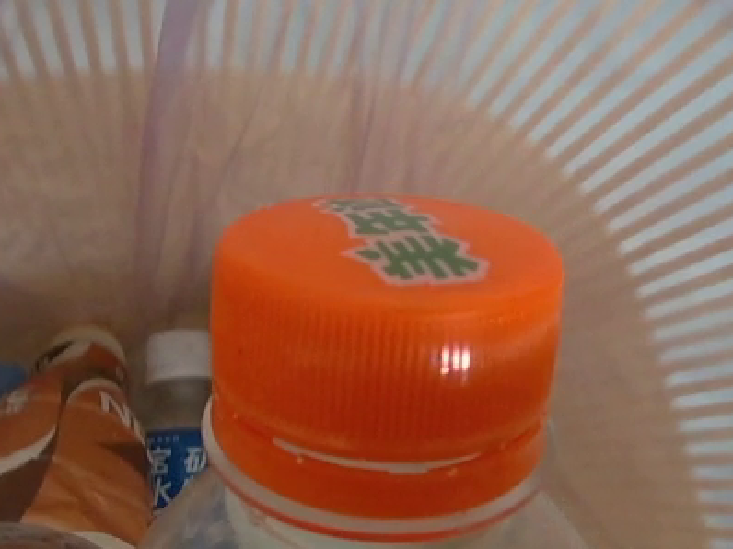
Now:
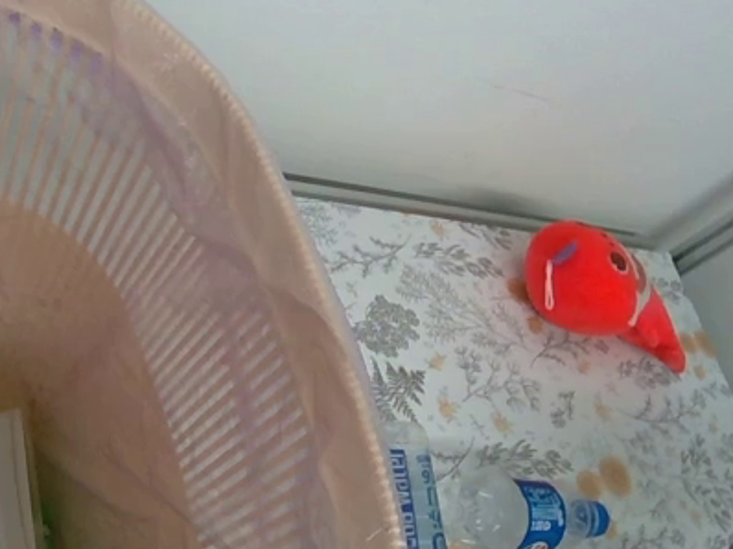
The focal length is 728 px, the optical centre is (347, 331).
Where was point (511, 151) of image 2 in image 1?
out of view
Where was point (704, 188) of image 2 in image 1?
out of view
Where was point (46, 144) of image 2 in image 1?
[576, 15]
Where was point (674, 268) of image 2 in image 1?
out of view
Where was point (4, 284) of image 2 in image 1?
hidden
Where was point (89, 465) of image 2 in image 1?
hidden
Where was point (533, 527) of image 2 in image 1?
out of view
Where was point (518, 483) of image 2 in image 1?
out of view
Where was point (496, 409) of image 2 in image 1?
out of view
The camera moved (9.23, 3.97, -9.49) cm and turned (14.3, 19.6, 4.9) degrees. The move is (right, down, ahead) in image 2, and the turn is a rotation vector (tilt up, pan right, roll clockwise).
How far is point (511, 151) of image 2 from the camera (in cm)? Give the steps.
In image 1: out of view, so can't triangulate
Estimated depth ≈ 74.3 cm
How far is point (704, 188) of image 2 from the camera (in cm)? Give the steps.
In image 1: out of view, so can't triangulate
Estimated depth ≈ 91.6 cm
